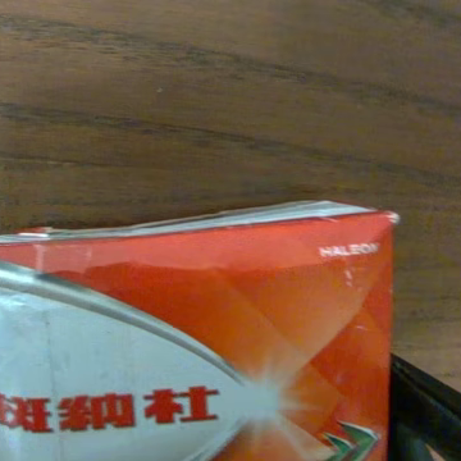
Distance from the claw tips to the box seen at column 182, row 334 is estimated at 0.03 m.
